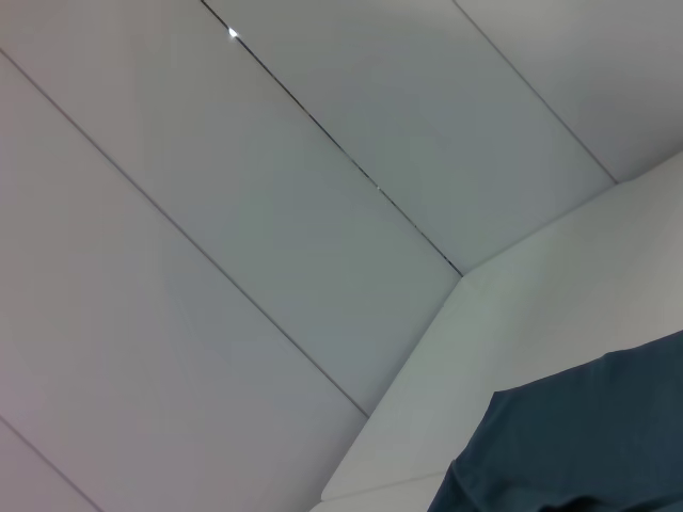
Tell which is farther away: the spot at pixel (481, 474) or the spot at pixel (78, 478).
A. the spot at pixel (481, 474)
B. the spot at pixel (78, 478)
B. the spot at pixel (78, 478)
Tell me if the spot at pixel (253, 488) is farther away than the spot at pixel (396, 340).
A. Yes
B. No
B. No
Along the viewing direction, how far away is the spot at pixel (247, 173)?
A. 5.68 metres
B. 12.05 metres
C. 1.26 metres
D. 2.68 metres
C. 1.26 metres
How far into the scene is the spot at pixel (374, 286), counting from the camera?
A. 1.32 metres
B. 4.99 metres
C. 2.05 metres
D. 3.20 metres
A. 1.32 metres
distance from the spot at pixel (349, 136) to the spot at pixel (253, 488)?
A. 1.31 metres
B. 0.72 metres
B. 0.72 metres
need distance the spot at pixel (247, 173) to the spot at pixel (396, 340)
A. 0.44 metres
B. 0.71 metres
C. 1.82 metres
D. 1.14 metres
A. 0.44 metres
How far does the camera sit from the spot at pixel (349, 136)?
A. 3.89 metres
B. 2.30 metres
C. 1.36 metres
D. 0.81 metres
C. 1.36 metres
